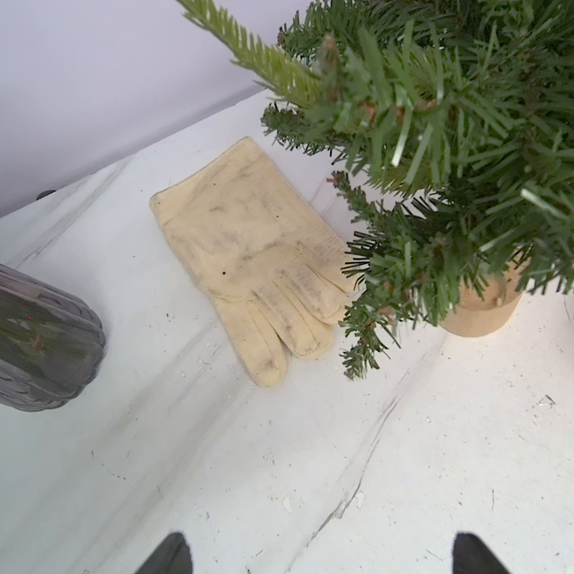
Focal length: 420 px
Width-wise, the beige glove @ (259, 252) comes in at 12.8 cm.
